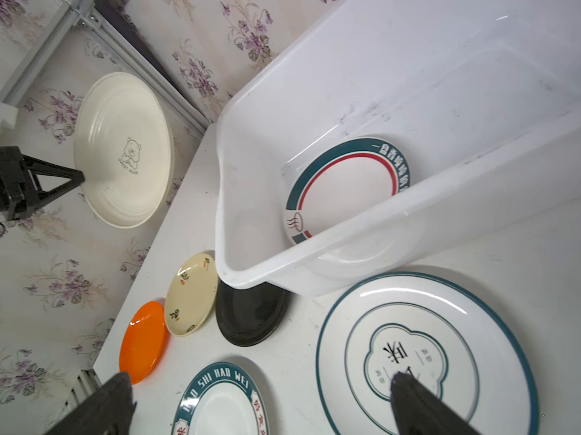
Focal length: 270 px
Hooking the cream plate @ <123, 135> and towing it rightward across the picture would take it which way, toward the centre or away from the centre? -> Toward the centre.
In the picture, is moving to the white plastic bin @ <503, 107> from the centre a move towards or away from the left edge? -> Away from.
